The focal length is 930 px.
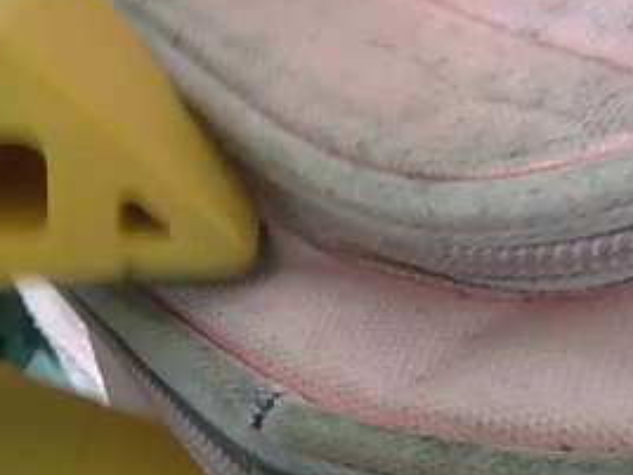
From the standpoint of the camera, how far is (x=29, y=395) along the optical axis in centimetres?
12.9

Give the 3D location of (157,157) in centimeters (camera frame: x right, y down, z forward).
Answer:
(-1.5, -0.7, 8.6)

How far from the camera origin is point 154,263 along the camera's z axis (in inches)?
3.59

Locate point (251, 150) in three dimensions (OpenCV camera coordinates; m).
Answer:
(-0.007, -0.009, 0.101)

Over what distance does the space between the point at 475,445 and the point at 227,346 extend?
0.029m

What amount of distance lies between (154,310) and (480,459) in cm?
4.2

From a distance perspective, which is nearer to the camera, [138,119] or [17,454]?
[138,119]

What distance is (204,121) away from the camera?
0.102 m

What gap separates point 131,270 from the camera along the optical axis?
9.0 centimetres

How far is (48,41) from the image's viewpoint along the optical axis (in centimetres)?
8.0

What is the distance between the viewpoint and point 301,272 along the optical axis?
98 millimetres

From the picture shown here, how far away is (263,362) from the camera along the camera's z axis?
3.64 inches

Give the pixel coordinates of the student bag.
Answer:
(572, 336)

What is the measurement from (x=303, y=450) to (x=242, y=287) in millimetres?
20

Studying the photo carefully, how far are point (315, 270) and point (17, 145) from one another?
0.107 ft

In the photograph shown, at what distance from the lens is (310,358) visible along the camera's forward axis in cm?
9.0
